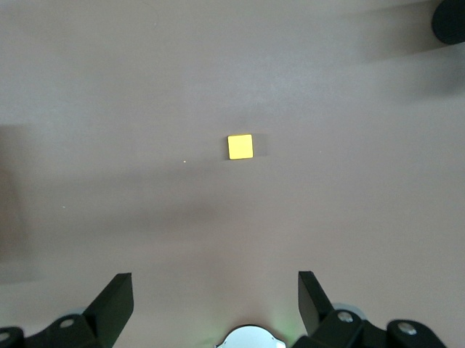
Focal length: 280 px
Checking alignment with the yellow block: does the arm go left or right?
Right.

How far ahead along the tool axis is the yellow block from the TCP? Report lengths in cm. Round it.
44 cm.

